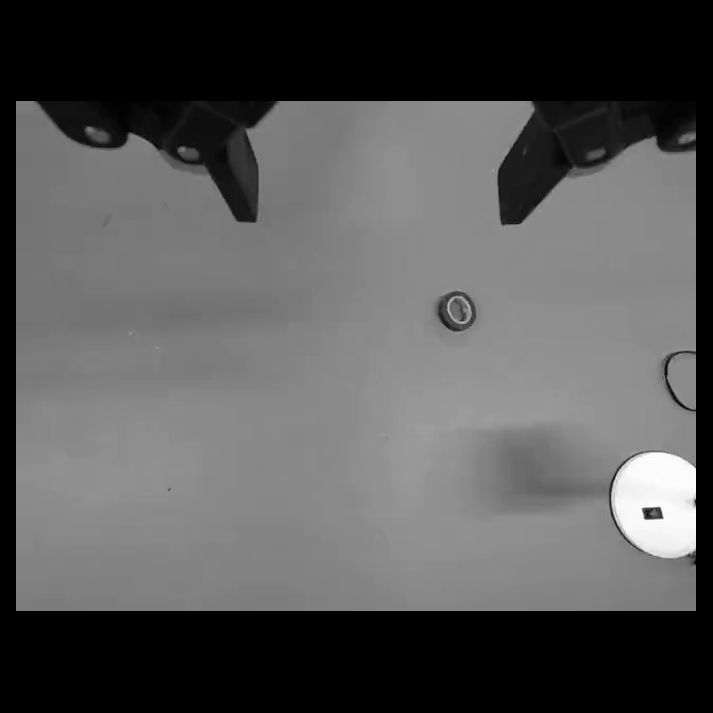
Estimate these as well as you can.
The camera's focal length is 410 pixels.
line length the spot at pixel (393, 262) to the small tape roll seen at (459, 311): 0.120 meters
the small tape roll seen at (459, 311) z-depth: 0.586 meters
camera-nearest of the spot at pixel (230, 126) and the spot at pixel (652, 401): The spot at pixel (230, 126)
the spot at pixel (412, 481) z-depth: 0.561 meters
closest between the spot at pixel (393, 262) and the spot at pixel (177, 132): The spot at pixel (177, 132)
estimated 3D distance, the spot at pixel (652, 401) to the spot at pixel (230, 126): 0.699 meters
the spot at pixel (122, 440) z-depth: 0.552 meters
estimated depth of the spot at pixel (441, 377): 0.585 meters
